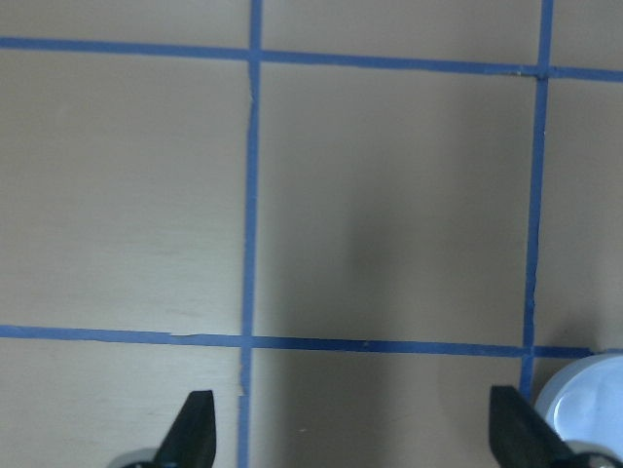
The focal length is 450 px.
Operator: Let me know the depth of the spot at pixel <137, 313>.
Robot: about 38.1 cm
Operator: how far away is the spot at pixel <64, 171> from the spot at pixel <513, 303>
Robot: about 39.7 cm
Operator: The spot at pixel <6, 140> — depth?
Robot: about 37.7 cm
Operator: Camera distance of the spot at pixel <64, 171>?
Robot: about 37.8 cm
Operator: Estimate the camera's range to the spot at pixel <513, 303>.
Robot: about 38.9 cm
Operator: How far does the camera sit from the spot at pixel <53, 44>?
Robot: about 37.5 cm
